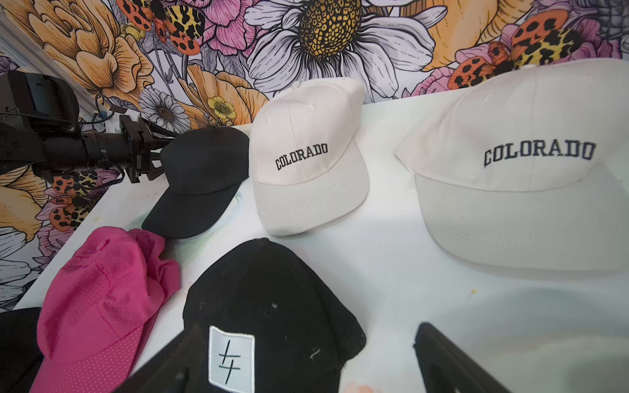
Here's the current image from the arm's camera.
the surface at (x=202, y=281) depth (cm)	23.1
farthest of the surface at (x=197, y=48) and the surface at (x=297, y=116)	surface at (x=197, y=48)
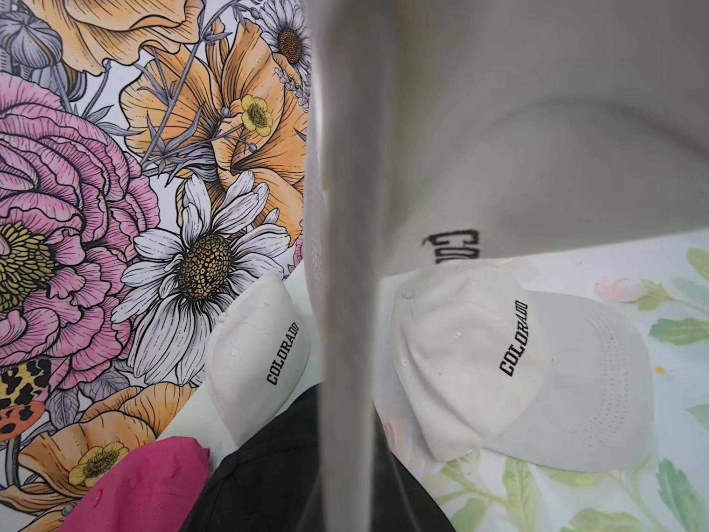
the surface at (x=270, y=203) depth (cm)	58.5
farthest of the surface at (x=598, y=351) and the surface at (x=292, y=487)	surface at (x=598, y=351)
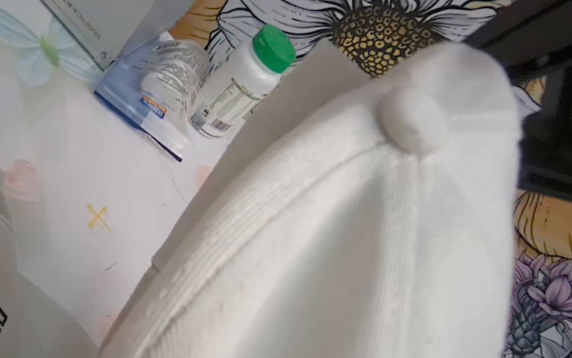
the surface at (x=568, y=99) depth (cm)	19.4
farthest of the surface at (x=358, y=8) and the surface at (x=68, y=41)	surface at (x=358, y=8)
